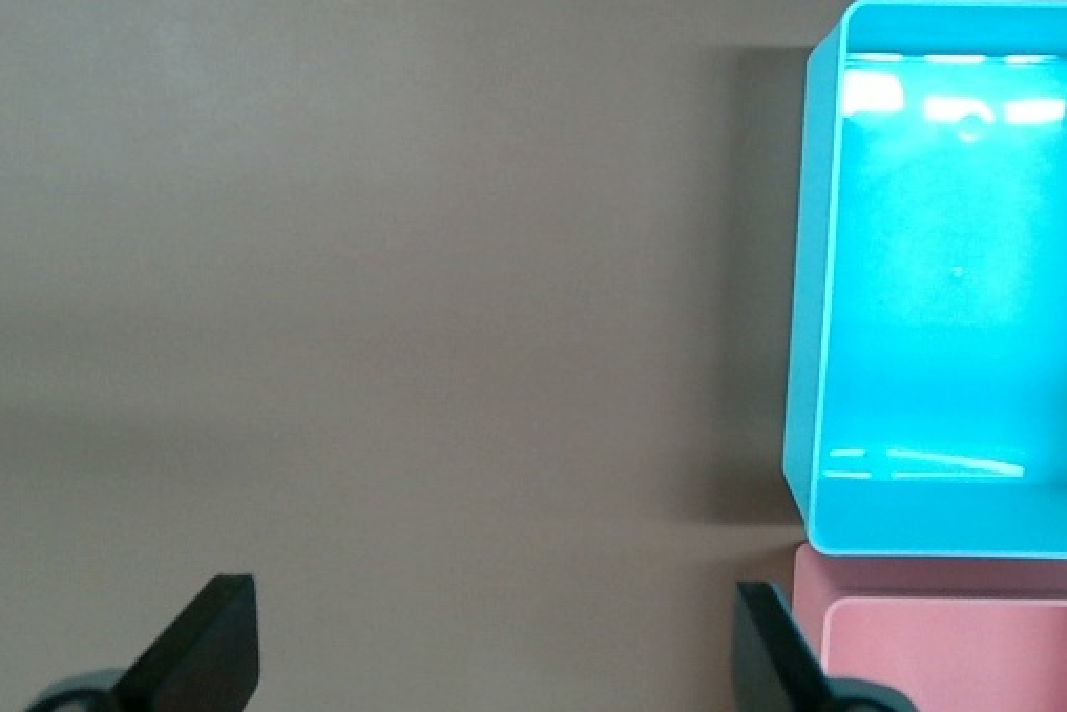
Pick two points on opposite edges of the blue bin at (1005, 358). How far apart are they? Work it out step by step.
Actual span ≈ 31.6 cm
Opposite edges: (1001, 555), (1009, 1)
Span in pixels = √((1009 - 1001)² + (555 - 1)²) = 554 px
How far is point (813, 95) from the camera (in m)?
0.509
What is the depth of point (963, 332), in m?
0.558
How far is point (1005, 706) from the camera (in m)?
0.595
